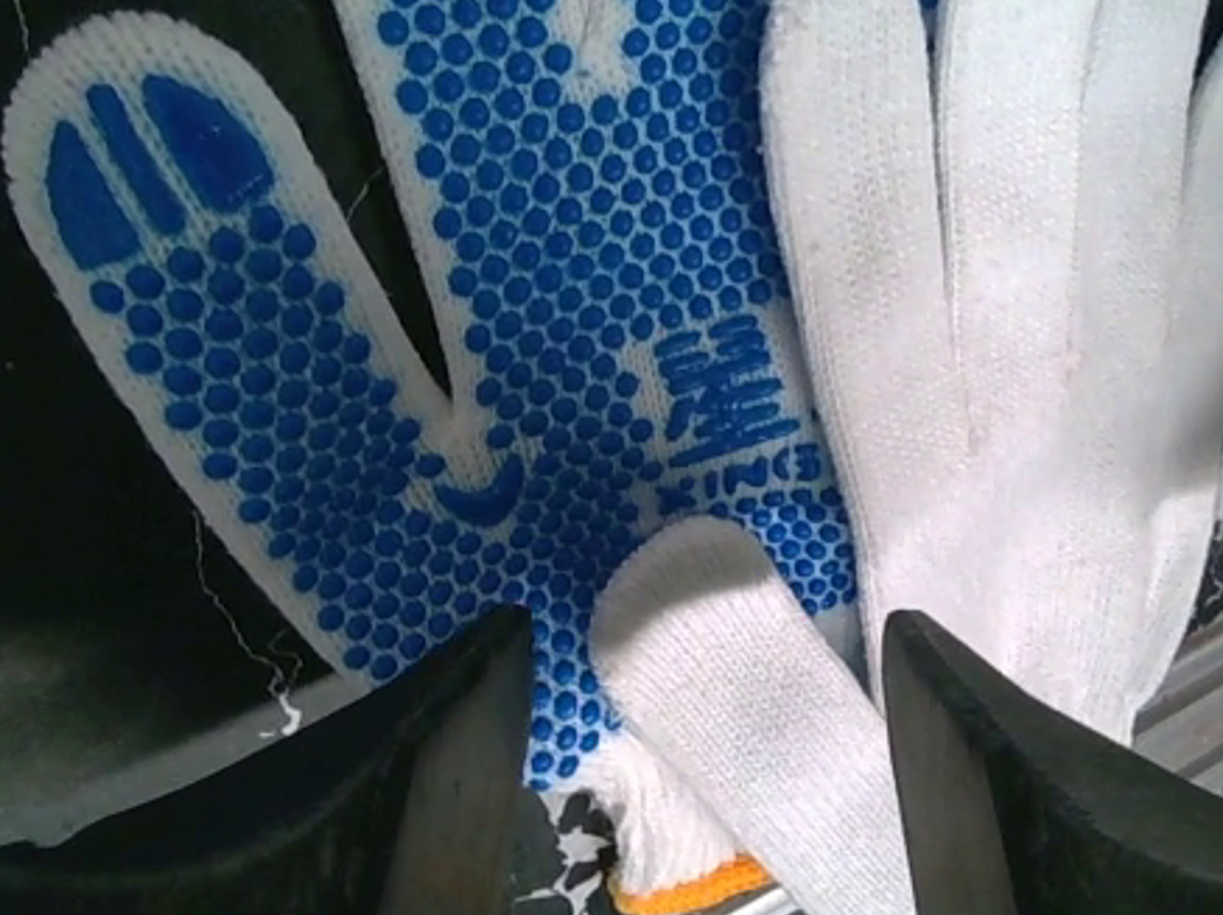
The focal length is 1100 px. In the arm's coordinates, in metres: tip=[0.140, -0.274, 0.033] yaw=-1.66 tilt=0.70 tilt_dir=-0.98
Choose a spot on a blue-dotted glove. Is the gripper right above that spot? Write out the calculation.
Blue-dotted glove: pixel (549, 4)
Spot straight below the gripper: (690, 620)
Error right in the picture: about -0.010 m
Error up in the picture: about 0.078 m
Picture right, in the arm's axes = (cos(yaw), sin(yaw)) = (cos(-1.66), sin(-1.66)) = (-0.089, -0.996)
Picture up, in the arm's axes = (-sin(yaw), cos(yaw)) = (0.996, -0.089)
Move = error right * picture right + error up * picture up = -0.010 * (-0.089, -0.996) + 0.078 * (0.996, -0.089) = (0.079, 0.003) m
Target = tip + move = (0.140, -0.274) + (0.079, 0.003) = (0.219, -0.271) m
Length of the move = sqrt(0.079^2 + 0.003^2) = 0.079 m
Lined up (within 0.02 m)? 0.079 >= 0.02, so no
